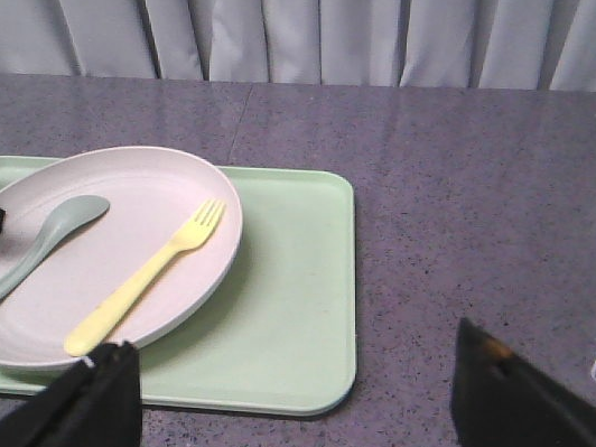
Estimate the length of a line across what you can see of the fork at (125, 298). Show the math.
Physical span: about 17.4 cm
Edges: (69, 353), (224, 203)
Span in pixels = sqrt((224 - 69)^2 + (353 - 203)^2) = 216 px
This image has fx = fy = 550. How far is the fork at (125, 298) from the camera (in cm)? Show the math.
Depth = focal length * physical span / span in pixels = 550 * 17.4 / 216 = 44.3 cm
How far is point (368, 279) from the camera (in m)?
0.431
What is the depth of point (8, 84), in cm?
73.8
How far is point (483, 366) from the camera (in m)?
0.099
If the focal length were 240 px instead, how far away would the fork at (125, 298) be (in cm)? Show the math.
Depth = focal length * physical span / span in pixels = 240 * 17.4 / 216 = 19.3 cm
